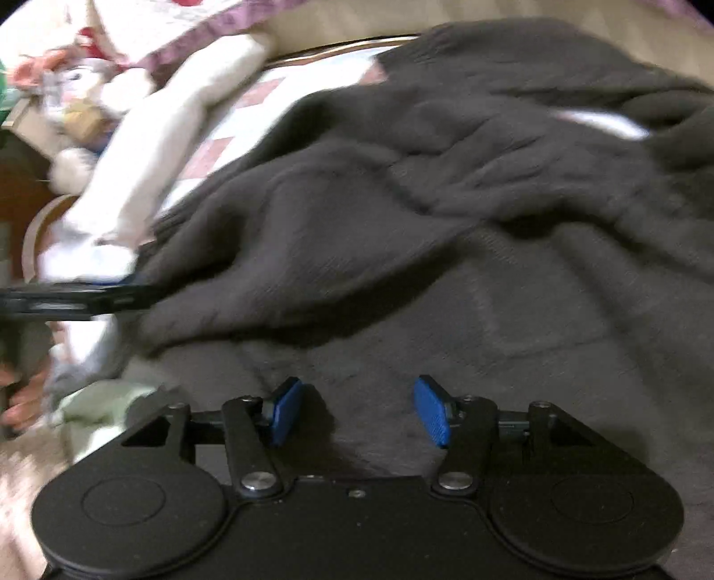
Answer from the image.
3D distance between the spot at <313, 43> and the spot at <541, 427>: 59 cm
the spot at <232, 407> vs the spot at <541, 427> closest: the spot at <541, 427>
camera depth of the spot at <313, 43>: 42 cm
measured distance the spot at <232, 407> to the spot at <586, 437>: 10 cm
camera depth of the spot at <586, 437>: 6 cm
est. distance the spot at <491, 528> to the spot at <238, 96>: 57 cm
depth to the spot at <491, 528>: 4 cm
